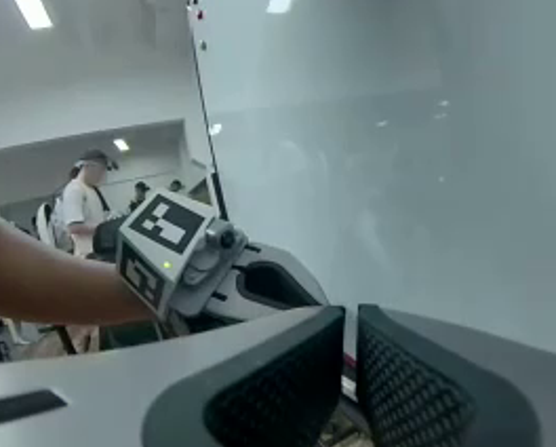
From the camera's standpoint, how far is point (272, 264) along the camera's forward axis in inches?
12.35

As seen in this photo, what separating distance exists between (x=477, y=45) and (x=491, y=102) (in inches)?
1.11

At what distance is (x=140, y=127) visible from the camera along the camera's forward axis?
11.750 feet

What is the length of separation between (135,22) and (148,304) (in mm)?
3426

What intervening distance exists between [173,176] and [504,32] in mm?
4460

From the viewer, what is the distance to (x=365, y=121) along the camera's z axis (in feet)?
0.715

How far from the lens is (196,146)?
12.199 ft

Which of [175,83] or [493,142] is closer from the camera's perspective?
[493,142]

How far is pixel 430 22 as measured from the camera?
0.428 feet

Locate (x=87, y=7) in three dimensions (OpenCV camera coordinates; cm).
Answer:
(-180.6, -177.6, 234.3)

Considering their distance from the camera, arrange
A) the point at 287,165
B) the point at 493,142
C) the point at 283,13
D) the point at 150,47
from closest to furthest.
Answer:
1. the point at 493,142
2. the point at 283,13
3. the point at 287,165
4. the point at 150,47

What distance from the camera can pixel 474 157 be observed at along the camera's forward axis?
136 mm

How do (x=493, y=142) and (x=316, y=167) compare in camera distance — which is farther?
(x=316, y=167)

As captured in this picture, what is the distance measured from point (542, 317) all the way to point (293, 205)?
31.9cm

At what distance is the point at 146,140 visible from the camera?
3.974 meters

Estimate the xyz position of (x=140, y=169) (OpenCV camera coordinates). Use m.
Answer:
(-1.791, -0.637, 4.089)

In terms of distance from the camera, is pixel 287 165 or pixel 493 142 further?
pixel 287 165

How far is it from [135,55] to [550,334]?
13.538 feet

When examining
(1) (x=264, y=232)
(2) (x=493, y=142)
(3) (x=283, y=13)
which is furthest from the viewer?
(1) (x=264, y=232)

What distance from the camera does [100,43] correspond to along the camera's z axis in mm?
2956

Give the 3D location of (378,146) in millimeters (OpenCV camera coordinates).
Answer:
(70, -54, 212)

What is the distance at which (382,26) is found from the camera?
0.166 metres

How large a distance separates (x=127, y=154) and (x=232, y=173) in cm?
373.5
